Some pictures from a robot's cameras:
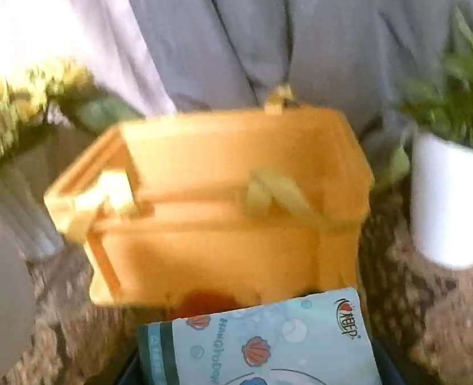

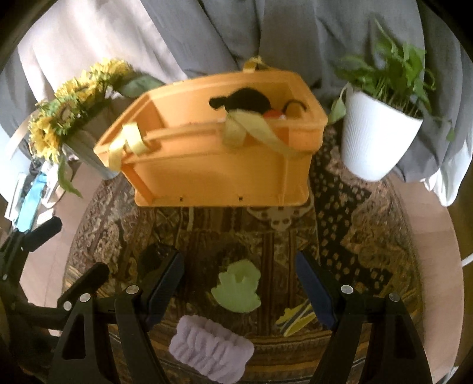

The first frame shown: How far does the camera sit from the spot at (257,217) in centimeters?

27.6

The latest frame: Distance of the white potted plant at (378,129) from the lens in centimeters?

18.7

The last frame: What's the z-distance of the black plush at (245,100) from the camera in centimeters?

23.1

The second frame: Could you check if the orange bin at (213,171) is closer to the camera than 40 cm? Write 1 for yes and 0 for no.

1

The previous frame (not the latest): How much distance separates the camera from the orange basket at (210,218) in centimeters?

28.8

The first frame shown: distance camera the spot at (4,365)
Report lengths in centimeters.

13.4

